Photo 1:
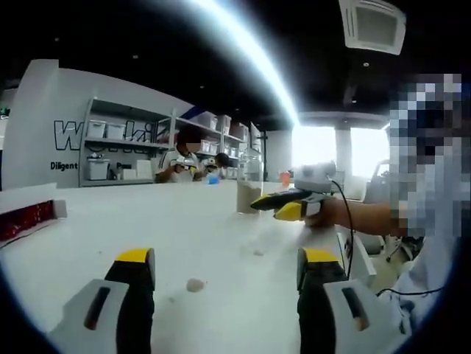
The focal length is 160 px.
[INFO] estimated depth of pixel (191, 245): 0.25 m
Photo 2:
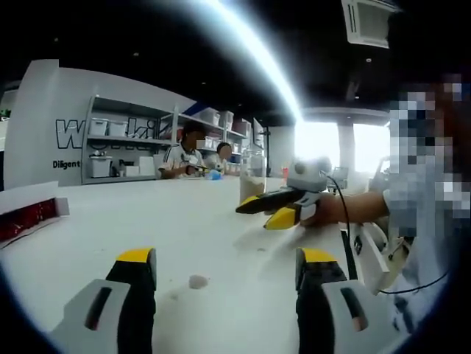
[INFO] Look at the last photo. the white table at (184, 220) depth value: 0.36 m
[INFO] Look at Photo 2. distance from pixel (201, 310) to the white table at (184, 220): 0.27 m
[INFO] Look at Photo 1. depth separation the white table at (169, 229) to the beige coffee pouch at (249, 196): 0.12 m
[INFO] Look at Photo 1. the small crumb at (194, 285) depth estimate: 0.14 m
